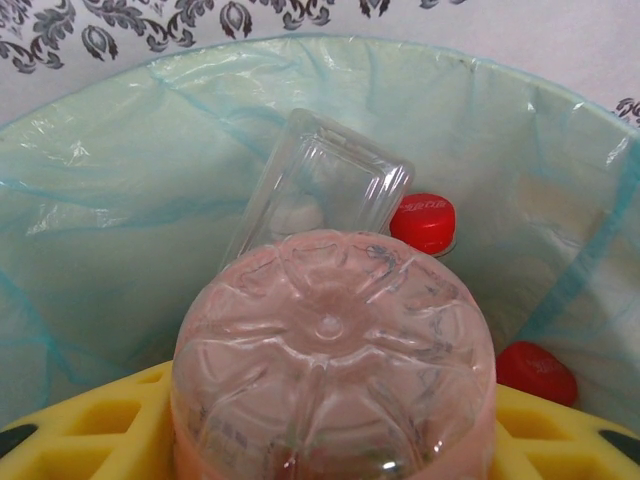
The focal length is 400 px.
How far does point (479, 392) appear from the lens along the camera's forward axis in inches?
2.42

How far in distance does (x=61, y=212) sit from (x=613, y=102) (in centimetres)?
28.7

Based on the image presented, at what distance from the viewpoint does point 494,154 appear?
152mm

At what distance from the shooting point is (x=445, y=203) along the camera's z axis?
0.175 m

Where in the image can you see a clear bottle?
(330,350)

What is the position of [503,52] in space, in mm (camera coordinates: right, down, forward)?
(92, -92, 188)

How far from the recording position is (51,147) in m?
0.157

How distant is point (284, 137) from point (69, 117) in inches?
3.61

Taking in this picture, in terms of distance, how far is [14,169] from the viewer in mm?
153

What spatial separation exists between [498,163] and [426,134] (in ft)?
0.105

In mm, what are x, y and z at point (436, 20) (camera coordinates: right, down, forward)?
(55, -99, 174)

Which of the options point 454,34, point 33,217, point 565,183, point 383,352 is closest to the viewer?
point 383,352

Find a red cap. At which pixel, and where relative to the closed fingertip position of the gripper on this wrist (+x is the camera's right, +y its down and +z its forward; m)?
[423,222], offset (0.048, -0.043, 0.080)

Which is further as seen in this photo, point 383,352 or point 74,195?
point 74,195

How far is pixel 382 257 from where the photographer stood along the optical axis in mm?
78

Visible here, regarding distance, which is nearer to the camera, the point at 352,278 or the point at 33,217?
the point at 352,278

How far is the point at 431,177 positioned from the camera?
0.176m

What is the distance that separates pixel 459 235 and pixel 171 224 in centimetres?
14.1

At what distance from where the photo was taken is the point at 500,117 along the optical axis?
0.145 meters
